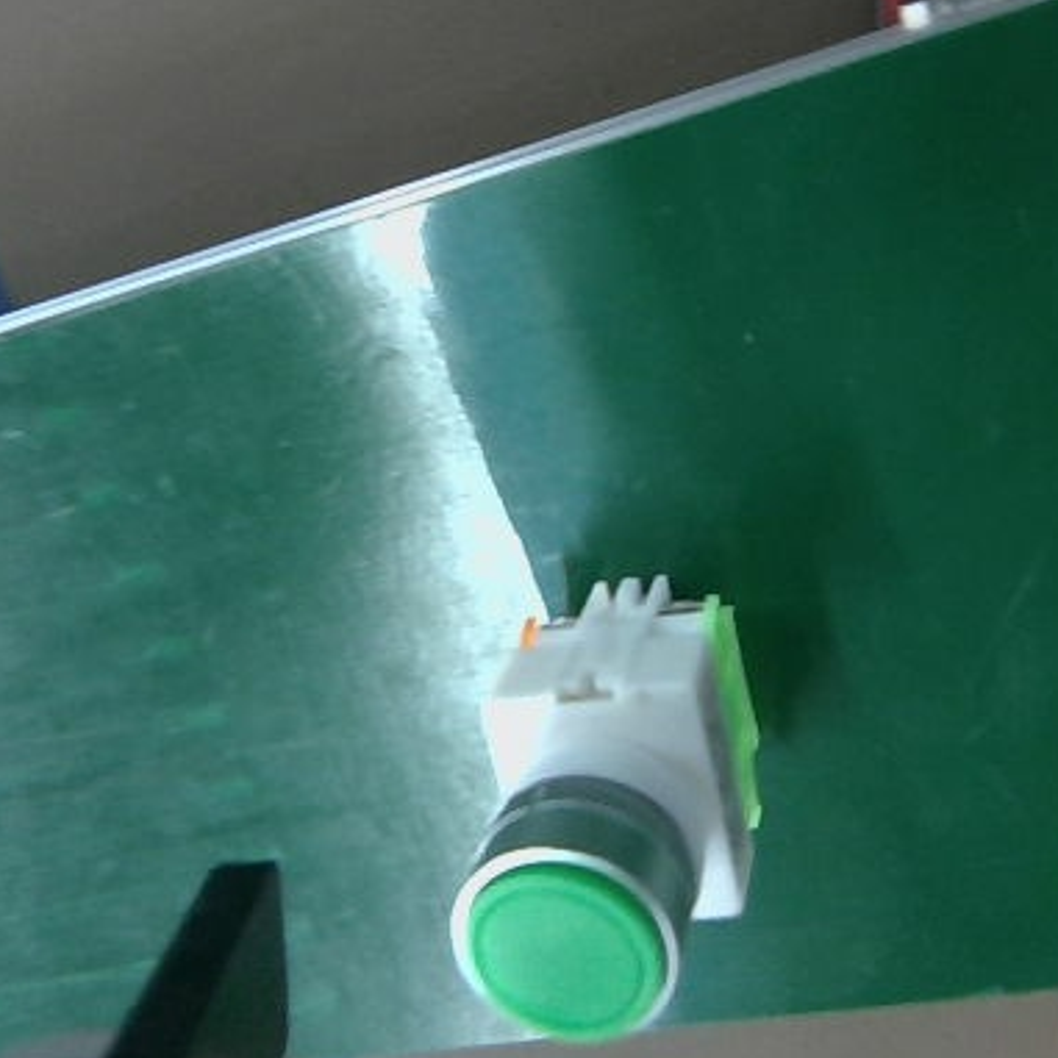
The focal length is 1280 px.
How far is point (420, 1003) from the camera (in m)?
0.24
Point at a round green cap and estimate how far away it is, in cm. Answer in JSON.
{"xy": [567, 948], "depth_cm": 16.8}
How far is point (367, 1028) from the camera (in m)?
0.24
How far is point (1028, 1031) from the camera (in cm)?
29.5
